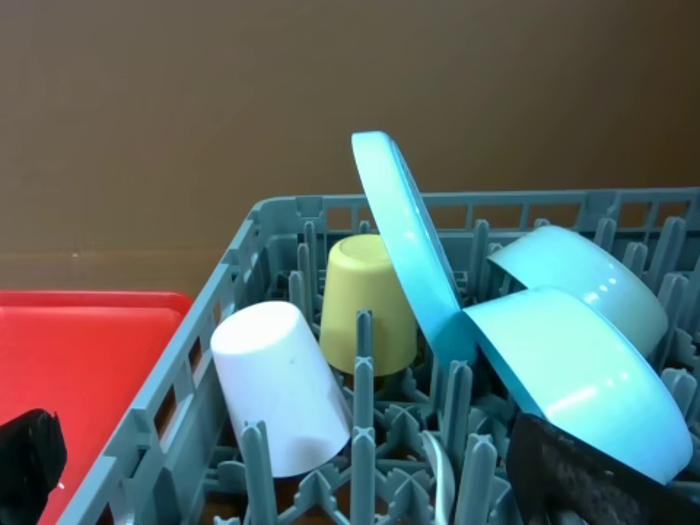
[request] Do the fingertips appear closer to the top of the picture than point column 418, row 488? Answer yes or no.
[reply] yes
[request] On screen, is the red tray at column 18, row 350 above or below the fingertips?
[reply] above
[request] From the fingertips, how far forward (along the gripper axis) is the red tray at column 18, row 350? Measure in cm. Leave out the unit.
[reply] 30.4
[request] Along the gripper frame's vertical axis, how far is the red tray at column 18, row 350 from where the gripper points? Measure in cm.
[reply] down: 19.6
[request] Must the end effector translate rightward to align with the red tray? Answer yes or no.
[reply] no
